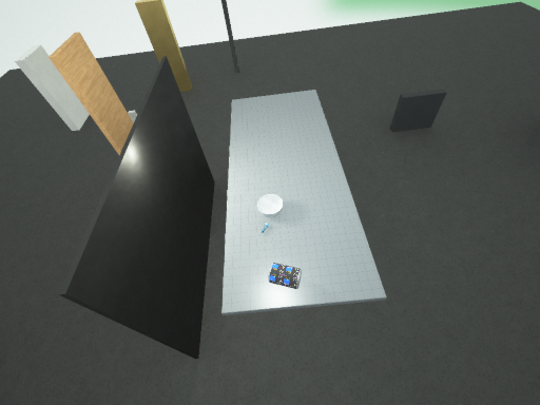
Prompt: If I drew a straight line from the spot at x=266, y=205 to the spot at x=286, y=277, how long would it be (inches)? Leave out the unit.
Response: 16

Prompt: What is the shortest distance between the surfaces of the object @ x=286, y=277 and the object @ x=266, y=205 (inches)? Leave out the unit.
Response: 9

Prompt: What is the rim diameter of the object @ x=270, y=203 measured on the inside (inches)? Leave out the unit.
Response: 4

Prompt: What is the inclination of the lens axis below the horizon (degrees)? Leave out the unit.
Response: 51

